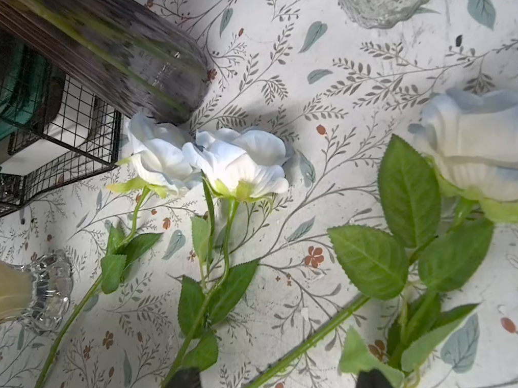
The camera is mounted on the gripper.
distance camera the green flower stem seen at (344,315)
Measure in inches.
9.3 in
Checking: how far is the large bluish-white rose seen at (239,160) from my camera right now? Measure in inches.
10.0 in
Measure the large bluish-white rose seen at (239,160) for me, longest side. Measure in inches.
2.8 in
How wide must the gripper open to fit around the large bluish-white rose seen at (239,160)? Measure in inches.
1.9 in
